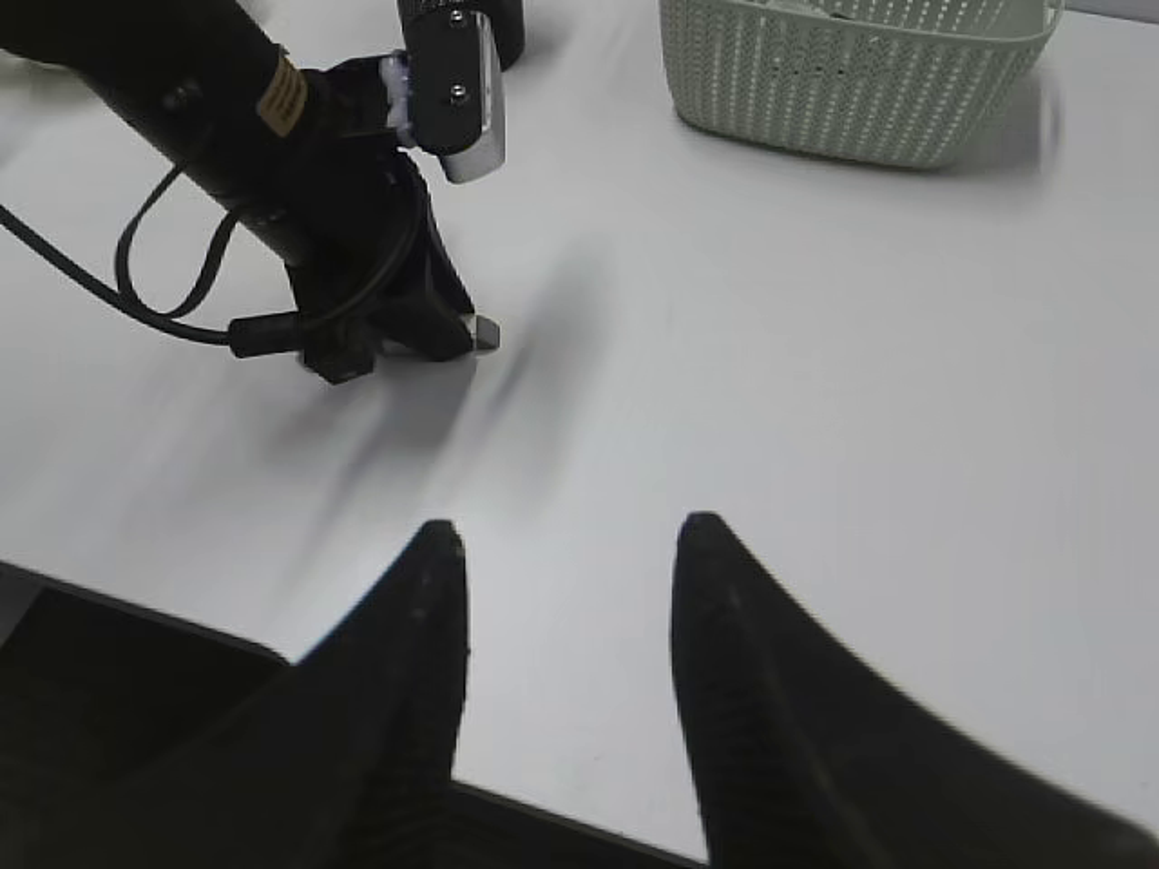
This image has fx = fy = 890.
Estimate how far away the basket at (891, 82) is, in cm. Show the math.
Actual size ≈ 16.9 cm
Edge pixels: (669, 84), (1013, 84)
Size in the image = 1013 − 669 = 344 px
Distance = focal length × actual size ÷ size in the image = 890 × 16.9 ÷ 344 = 43.7 cm
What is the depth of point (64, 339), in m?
0.410
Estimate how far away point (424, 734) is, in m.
0.089
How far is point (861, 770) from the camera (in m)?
0.066
